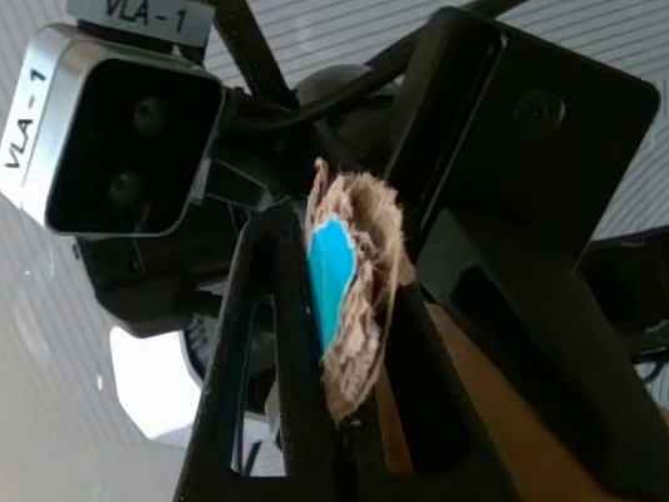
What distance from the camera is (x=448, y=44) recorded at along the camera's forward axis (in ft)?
0.622

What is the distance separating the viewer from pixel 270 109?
0.219m

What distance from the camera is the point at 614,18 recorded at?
0.723 m

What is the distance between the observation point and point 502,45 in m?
0.188

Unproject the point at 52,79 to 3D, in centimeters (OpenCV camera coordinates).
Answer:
(-6.1, -3.7, 16.8)

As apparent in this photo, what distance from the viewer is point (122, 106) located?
0.570ft

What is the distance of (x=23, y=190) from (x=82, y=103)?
0.086ft

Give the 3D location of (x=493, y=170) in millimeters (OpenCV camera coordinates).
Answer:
(37, -19, 197)

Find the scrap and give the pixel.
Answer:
(344, 301)

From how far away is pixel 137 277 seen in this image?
0.240 meters

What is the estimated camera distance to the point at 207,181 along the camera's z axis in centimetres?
22.2

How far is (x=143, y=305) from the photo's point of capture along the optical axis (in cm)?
24.5
